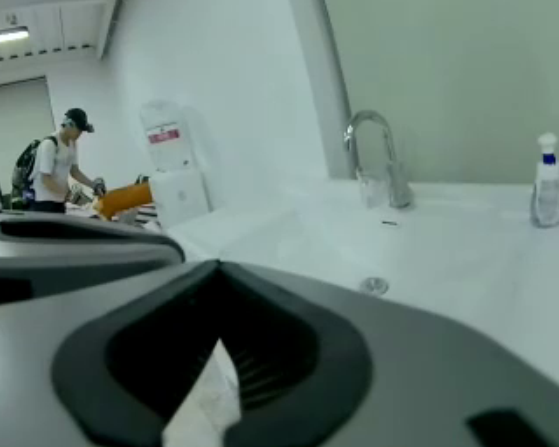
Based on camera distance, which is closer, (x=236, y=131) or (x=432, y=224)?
(x=432, y=224)

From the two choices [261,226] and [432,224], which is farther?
[261,226]

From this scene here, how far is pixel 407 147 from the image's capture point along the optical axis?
0.773m

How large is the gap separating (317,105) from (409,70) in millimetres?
297

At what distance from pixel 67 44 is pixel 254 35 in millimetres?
3546

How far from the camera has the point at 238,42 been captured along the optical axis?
863mm

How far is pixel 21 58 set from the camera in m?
2.060

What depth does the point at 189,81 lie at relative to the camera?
4.121 feet

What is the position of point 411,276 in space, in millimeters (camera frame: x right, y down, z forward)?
(291, 128, 597)

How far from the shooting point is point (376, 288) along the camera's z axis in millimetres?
620

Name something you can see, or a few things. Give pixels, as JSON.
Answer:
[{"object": "person", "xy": [56, 165]}]

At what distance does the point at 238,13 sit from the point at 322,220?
2.733ft

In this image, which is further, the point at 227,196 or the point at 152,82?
the point at 152,82

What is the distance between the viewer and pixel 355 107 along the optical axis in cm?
82.7

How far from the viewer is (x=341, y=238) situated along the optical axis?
738 millimetres

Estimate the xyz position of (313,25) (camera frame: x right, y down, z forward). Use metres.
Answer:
(0.138, -0.633, 0.706)

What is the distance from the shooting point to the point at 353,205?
731 mm

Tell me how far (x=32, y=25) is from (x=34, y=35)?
29.5 centimetres
